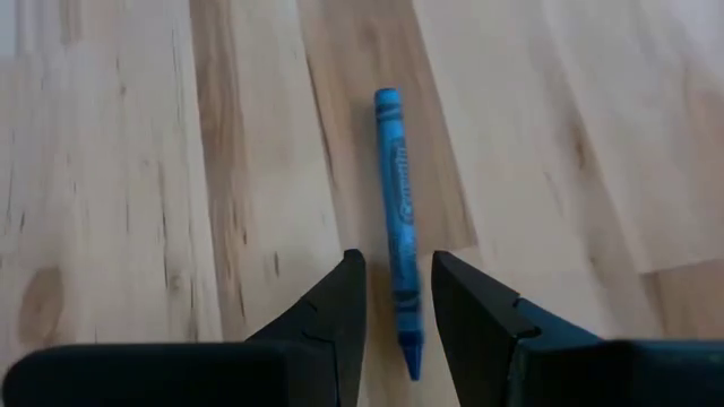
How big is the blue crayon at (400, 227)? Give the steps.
Actual size ~ 9.1 cm
Opposite edges: (386, 88), (416, 378)
Size in pixels = sqrt((416 - 386)**2 + (378 - 88)**2) = 292 px
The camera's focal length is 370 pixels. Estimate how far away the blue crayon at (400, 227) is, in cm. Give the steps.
Distance from the camera = focal length * actual size / size in pixels = 370 * 9.1 / 292 = 11.5 cm
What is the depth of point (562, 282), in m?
0.112
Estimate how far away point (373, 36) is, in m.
0.136
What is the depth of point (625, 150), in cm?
11.8
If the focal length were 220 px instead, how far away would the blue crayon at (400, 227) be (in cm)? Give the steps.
Distance from the camera = focal length * actual size / size in pixels = 220 * 9.1 / 292 = 6.9 cm
